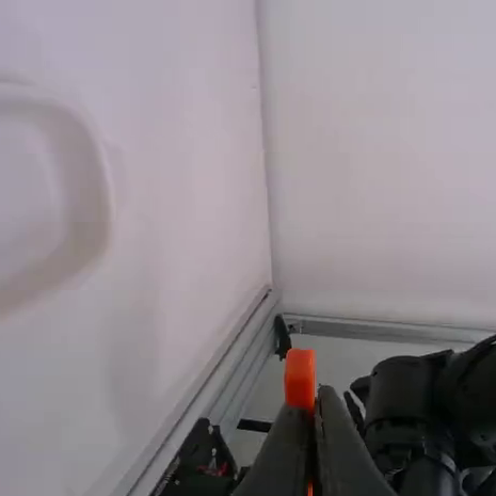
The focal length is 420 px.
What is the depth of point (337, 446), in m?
0.067
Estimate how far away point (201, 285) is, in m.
0.625
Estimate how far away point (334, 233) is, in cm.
91.8
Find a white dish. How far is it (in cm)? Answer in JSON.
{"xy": [33, 173], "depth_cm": 32.3}
